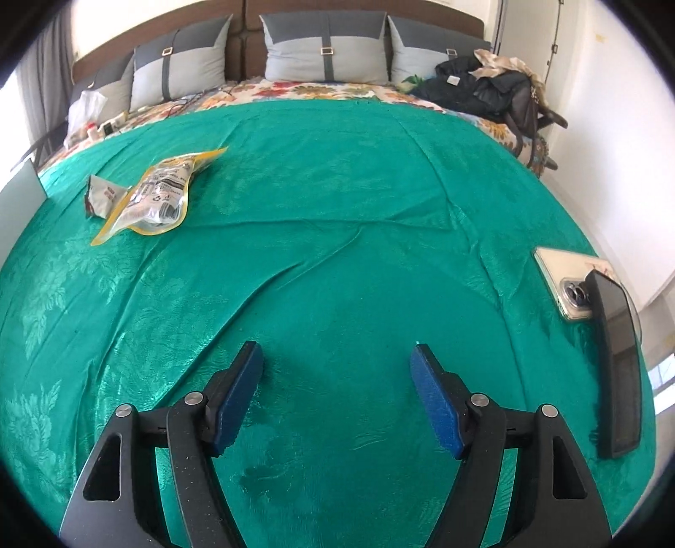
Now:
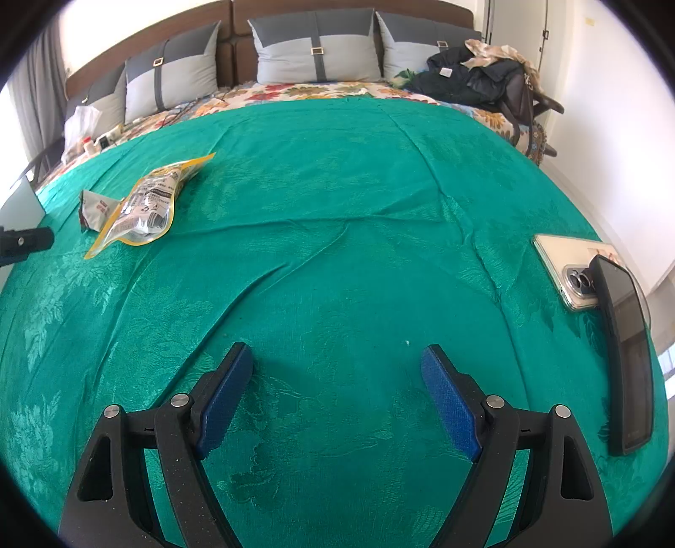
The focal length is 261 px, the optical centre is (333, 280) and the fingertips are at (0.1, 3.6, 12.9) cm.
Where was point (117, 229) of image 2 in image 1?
[126, 217]
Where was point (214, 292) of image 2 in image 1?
[229, 286]
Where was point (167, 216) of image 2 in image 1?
[179, 207]
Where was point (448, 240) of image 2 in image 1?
[455, 248]
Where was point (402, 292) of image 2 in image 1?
[412, 296]
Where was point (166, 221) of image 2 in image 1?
[179, 212]
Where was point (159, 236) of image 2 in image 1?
[172, 227]
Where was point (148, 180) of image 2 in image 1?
[159, 170]
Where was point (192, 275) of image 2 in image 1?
[205, 268]
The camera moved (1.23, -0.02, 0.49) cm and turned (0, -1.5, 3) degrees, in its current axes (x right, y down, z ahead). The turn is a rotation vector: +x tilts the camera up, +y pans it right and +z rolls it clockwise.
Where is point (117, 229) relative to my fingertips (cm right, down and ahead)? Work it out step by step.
Same point in image 1: (126, 217)
Lens distortion: too large to triangulate
Estimated depth ≈ 15.8 cm
Right of the camera ≈ -18.0 cm
Down from the camera ≈ -4.3 cm
From the fingertips = (right, down, depth) − fingertips = (-18.0, -4.3, 15.8) − (0.1, 3.6, 12.9) = (-18.1, -7.9, 2.9) cm
Between the fingers? no
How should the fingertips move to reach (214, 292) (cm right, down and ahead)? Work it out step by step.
Same point in image 1: (229, 286)
Lens distortion: too large to triangulate
Estimated depth ≈ 14.2 cm
Right of the camera ≈ -6.9 cm
Down from the camera ≈ 0.7 cm
From the fingertips = (right, down, depth) − fingertips = (-6.9, 0.7, 14.2) − (0.1, 3.6, 12.9) = (-7.0, -2.9, 1.3) cm
Between the fingers? no
